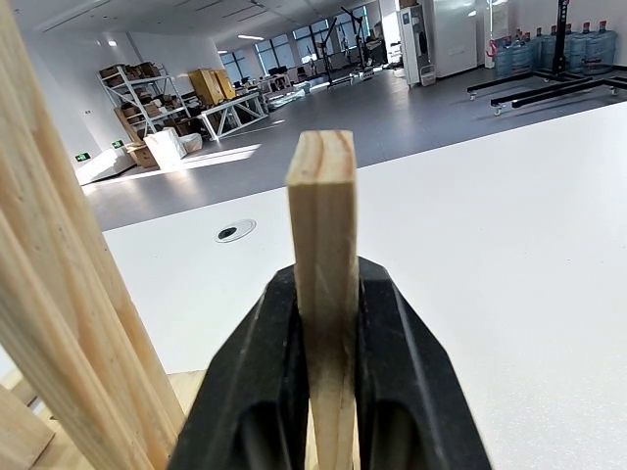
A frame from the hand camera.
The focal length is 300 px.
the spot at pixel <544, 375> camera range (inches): 6
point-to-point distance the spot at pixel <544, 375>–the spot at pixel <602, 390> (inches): 1
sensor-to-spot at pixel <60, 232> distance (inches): 4
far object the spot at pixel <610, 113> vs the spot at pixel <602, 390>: spot at pixel <610, 113>
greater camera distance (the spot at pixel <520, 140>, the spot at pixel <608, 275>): spot at pixel <520, 140>
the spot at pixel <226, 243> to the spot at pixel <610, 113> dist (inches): 22
